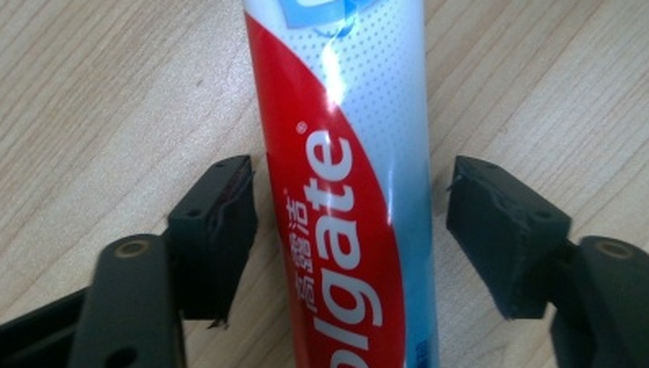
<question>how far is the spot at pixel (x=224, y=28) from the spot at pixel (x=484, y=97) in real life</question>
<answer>7.9 centimeters</answer>
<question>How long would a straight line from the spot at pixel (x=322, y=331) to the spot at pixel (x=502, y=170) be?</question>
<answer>5.7 centimeters</answer>
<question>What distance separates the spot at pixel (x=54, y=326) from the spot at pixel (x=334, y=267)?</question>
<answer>5.2 centimeters</answer>
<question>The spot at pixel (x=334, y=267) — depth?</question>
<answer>6.9 centimeters</answer>
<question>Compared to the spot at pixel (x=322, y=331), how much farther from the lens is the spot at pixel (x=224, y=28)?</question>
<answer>2.5 centimeters</answer>
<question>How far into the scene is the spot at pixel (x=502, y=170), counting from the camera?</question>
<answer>8.5 centimeters</answer>
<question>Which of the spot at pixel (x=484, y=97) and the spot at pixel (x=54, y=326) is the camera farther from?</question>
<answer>the spot at pixel (x=484, y=97)</answer>
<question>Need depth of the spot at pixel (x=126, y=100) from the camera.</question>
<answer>10.0 centimeters</answer>
